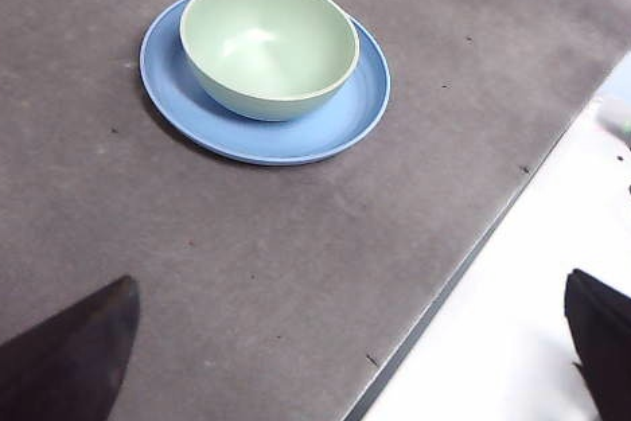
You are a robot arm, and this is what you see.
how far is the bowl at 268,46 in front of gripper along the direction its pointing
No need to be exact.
0.42 m
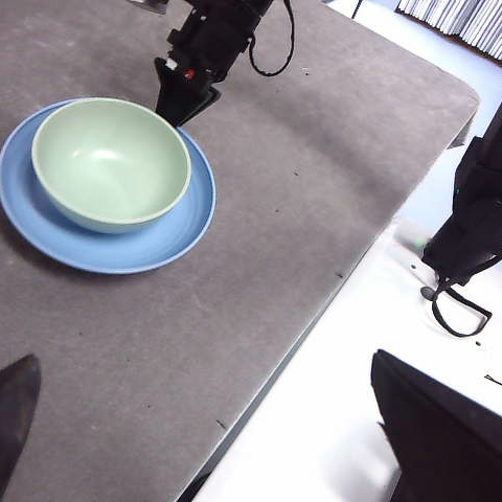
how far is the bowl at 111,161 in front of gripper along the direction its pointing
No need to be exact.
0.40 m
